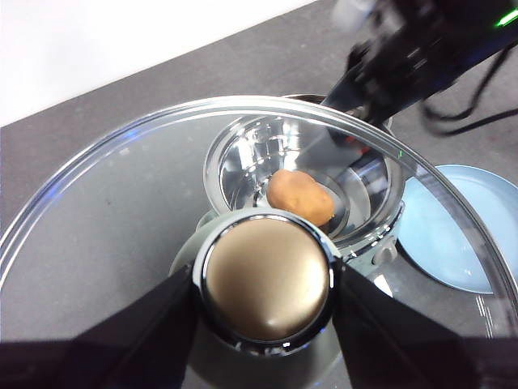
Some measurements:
> To grasp the round knob, what opening width is needed? A rough figure will do. Write numbers in words.
Thirty-six millimetres
> Which object lies further away from the lens, the oval orange-brown potato or the lid located at (x=95, y=239)?
The lid
> Estimate how far the lid located at (x=95, y=239) lies from the oval orange-brown potato located at (x=294, y=192) in the physical scene. A rough figure will do. Write numbers in words.
Three hundred fourteen millimetres
